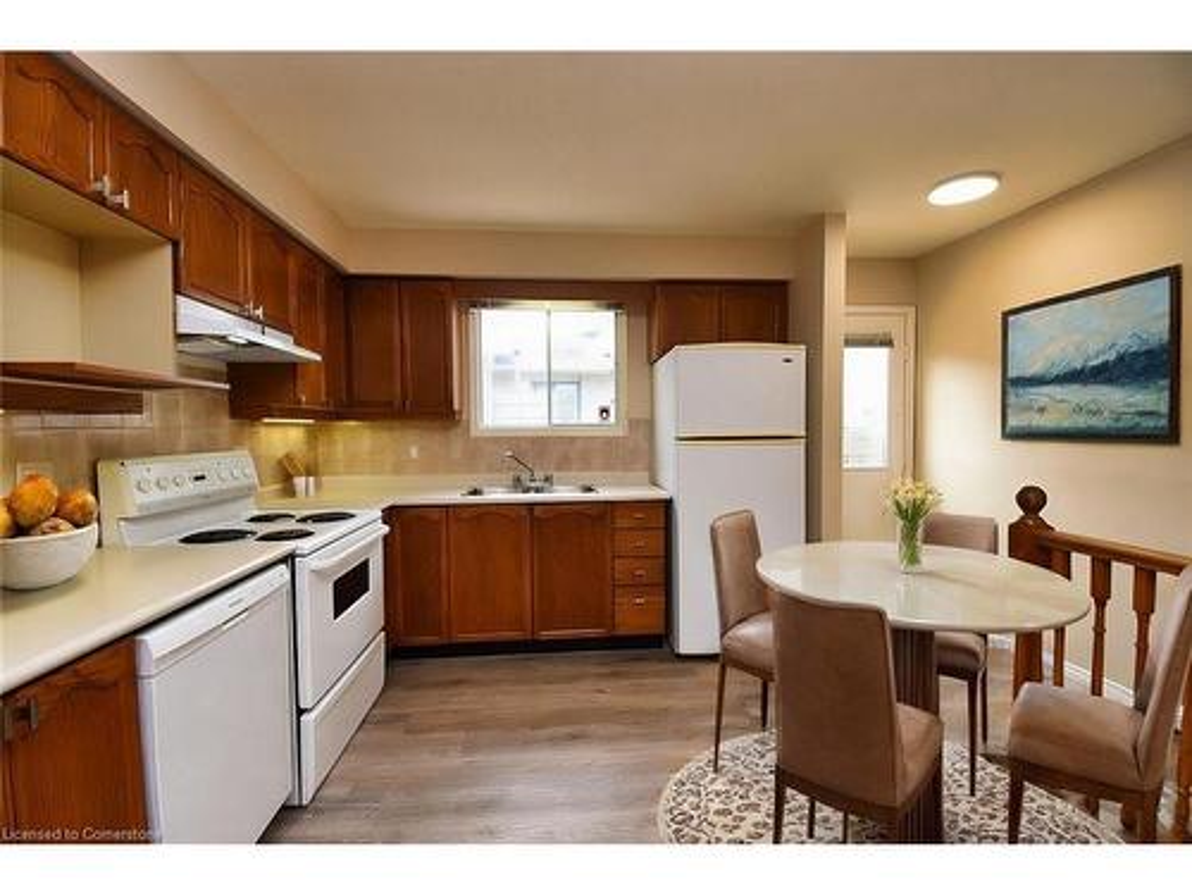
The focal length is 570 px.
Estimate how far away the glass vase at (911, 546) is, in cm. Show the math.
Opposite edges: (909, 523), (909, 572)
True size ~ 16.9 cm
Size in the image = 572 - 523 = 49 px
Depth = focal length * true size / size in the image = 570 * 16.9 / 49 = 196.6 cm
